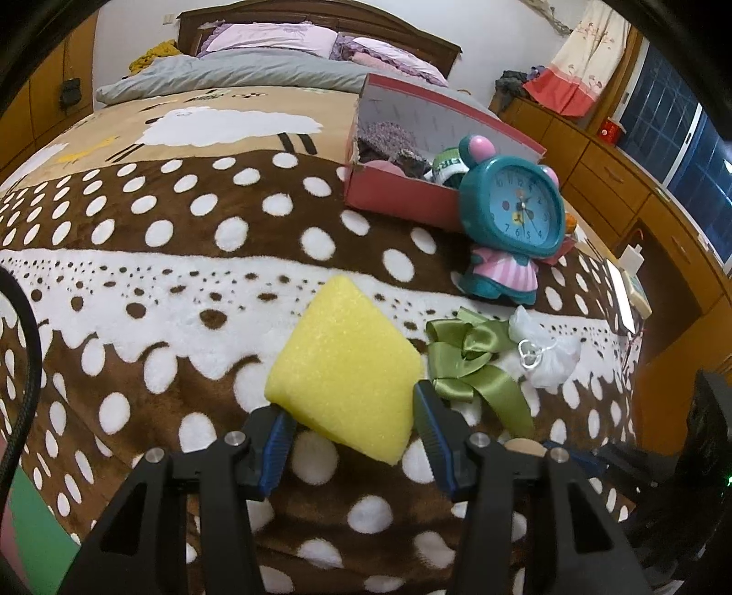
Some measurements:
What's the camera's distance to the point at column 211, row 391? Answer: About 14.0 cm.
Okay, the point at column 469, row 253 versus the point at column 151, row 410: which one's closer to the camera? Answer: The point at column 151, row 410.
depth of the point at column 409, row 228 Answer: About 24.3 cm.
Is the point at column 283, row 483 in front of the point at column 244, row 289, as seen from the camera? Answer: Yes.
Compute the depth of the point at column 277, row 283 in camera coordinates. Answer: About 17.6 cm.
